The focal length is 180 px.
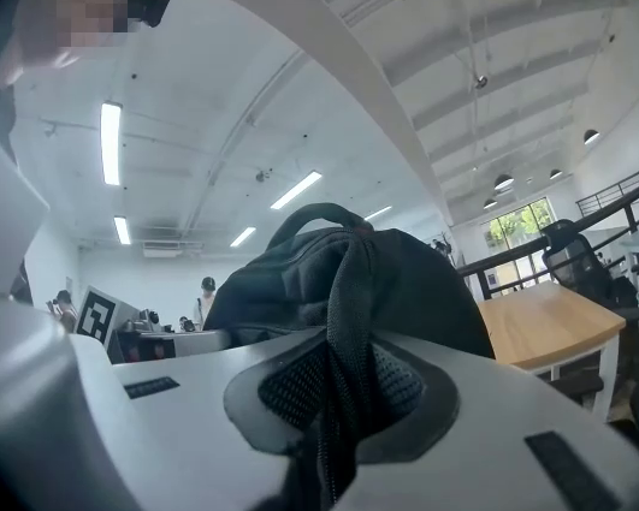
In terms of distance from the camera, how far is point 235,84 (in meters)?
1.521

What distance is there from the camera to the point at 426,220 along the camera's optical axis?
5.841 metres

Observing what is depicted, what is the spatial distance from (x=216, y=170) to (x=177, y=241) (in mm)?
2649

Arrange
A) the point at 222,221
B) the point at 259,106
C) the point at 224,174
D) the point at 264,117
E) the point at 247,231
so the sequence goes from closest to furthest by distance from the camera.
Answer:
the point at 259,106
the point at 264,117
the point at 224,174
the point at 247,231
the point at 222,221

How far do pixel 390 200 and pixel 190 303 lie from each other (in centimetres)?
680.4

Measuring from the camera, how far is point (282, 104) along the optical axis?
2014mm

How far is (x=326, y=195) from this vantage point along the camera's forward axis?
4.949m

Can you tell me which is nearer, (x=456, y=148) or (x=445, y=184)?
(x=456, y=148)

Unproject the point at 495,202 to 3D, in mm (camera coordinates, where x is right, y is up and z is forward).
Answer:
(6395, 1846, 4694)

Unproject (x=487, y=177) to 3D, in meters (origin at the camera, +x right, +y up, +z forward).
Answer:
(6.104, 2.791, 4.616)

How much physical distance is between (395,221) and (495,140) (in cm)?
420.3

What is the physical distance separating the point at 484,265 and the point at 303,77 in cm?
279.7

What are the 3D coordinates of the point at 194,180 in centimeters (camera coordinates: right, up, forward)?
(-232.5, 130.1, 289.2)

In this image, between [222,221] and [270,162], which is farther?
[222,221]

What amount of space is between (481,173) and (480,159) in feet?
3.566

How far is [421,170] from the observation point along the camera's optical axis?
5.923 ft

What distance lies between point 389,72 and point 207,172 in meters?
3.292

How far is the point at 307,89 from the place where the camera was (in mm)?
1860

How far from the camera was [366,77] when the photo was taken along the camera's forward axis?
702 millimetres

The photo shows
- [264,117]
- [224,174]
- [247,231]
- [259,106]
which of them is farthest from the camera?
[247,231]

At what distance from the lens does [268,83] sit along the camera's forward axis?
154.4 cm

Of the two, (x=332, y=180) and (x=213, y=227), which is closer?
(x=332, y=180)

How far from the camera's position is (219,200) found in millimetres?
3906
